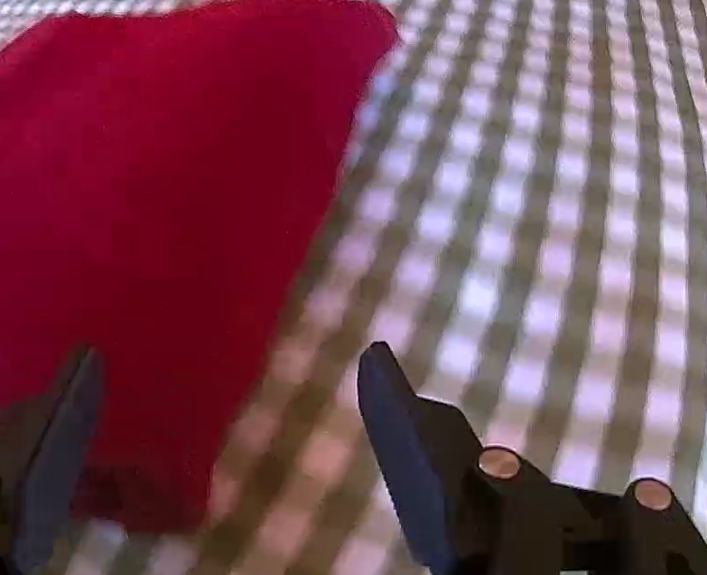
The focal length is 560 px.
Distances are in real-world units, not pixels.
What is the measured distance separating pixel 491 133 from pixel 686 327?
141 millimetres

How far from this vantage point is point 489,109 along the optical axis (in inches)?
11.53

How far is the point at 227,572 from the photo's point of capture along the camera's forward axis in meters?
0.172

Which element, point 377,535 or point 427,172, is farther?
point 427,172

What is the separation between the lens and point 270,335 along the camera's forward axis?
218 mm

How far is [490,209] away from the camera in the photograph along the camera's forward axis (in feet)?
0.834

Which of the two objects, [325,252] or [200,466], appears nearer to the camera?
[200,466]

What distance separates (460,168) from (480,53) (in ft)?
0.345

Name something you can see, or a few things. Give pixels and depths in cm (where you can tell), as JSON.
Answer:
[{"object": "green-and-white gingham sheet", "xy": [589, 193], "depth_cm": 25.5}, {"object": "dark red knitted garment", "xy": [101, 202]}]

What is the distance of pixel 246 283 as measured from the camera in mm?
219

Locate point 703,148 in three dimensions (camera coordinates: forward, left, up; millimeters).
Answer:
(265, -204, 68)

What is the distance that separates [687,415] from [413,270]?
0.441ft

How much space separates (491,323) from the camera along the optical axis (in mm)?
222

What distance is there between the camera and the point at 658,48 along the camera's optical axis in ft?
1.045

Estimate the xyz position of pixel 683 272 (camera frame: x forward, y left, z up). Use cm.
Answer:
(22.6, -15.5, 0.2)

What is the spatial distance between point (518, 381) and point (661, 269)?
90 mm

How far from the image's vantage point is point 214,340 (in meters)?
0.205

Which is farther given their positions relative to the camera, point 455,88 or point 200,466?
point 455,88
